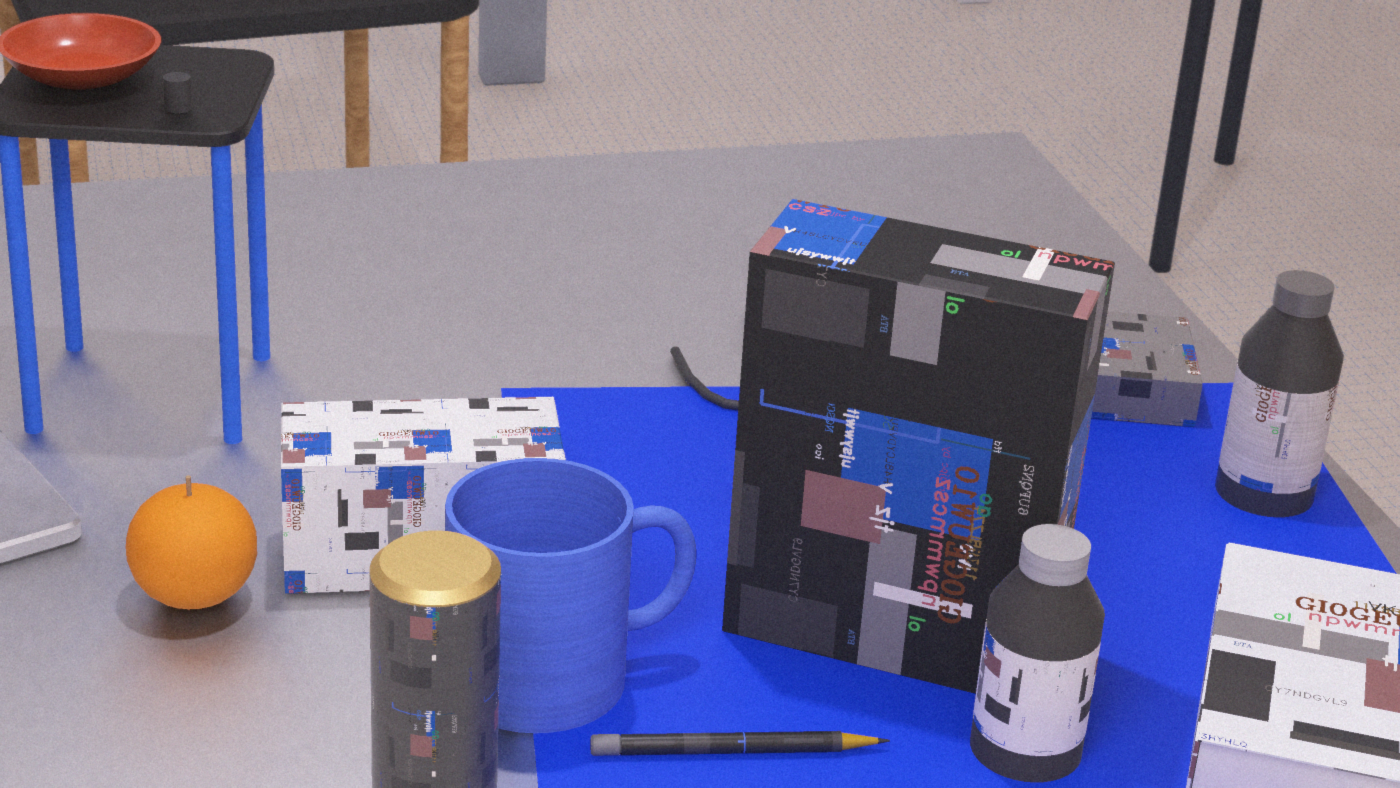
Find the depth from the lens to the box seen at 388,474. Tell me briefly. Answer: About 1159 millimetres.
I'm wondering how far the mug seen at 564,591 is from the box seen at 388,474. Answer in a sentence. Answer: The distance is about 140 millimetres.
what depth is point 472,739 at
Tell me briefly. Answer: Approximately 993 millimetres.
